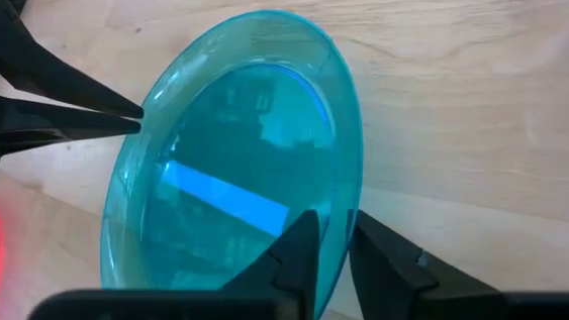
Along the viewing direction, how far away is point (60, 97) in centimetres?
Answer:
About 17 centimeters.
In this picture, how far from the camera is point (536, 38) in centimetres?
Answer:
About 11 centimeters.
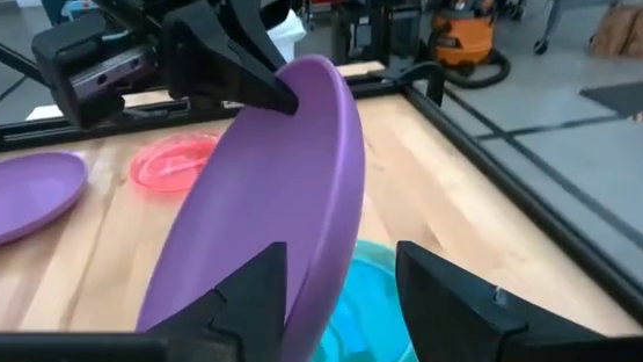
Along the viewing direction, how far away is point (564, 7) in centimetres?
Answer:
About 324 centimeters.
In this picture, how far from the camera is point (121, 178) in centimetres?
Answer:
About 53 centimeters.
